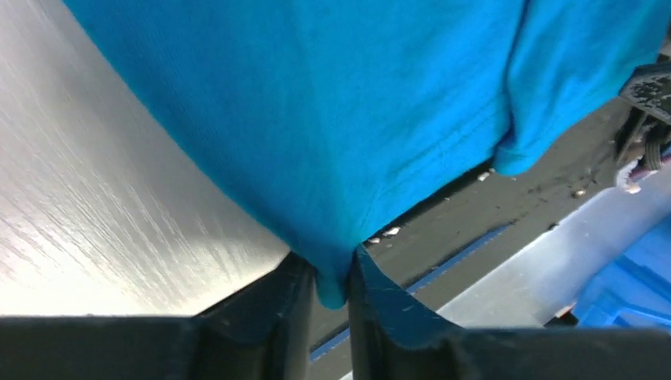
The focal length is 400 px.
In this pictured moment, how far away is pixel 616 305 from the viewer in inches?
20.47

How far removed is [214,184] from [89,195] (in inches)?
1.20

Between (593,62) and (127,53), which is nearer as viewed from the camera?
(127,53)

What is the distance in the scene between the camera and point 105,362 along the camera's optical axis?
32mm

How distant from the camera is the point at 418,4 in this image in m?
0.108

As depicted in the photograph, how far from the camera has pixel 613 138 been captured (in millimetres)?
262

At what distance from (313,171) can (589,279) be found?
577 mm

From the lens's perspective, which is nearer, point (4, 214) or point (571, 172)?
point (4, 214)

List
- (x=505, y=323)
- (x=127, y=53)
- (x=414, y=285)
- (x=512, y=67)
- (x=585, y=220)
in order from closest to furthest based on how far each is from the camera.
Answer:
(x=127, y=53) < (x=512, y=67) < (x=414, y=285) < (x=585, y=220) < (x=505, y=323)

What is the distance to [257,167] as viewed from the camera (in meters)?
0.110

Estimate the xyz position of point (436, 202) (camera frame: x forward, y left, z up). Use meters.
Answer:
(0.186, -0.046, -0.006)

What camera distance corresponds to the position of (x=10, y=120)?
7.2 centimetres

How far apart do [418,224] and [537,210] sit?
125 millimetres

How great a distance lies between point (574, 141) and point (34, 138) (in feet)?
0.825

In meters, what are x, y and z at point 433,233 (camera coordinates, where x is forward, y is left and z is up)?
(0.205, -0.050, -0.023)

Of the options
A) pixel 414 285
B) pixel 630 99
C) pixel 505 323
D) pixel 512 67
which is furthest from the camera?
pixel 505 323

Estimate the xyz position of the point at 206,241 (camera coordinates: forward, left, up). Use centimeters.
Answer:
(12.0, 3.9, -1.6)

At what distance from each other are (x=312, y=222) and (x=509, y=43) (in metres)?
0.092

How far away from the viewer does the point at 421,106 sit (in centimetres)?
13.1

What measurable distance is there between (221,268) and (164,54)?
74mm

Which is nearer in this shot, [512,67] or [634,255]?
[512,67]

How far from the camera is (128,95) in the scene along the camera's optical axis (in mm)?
83

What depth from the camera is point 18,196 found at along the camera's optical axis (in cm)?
8.1
